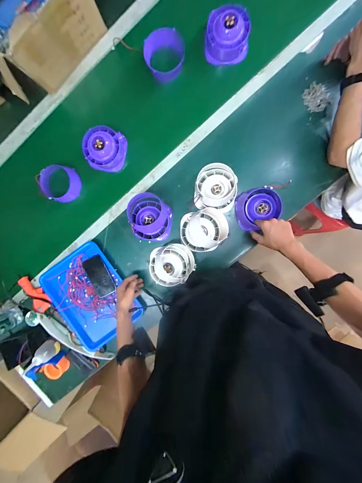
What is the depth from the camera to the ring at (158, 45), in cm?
60.0
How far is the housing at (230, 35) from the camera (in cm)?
59.8
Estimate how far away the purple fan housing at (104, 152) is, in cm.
66.4
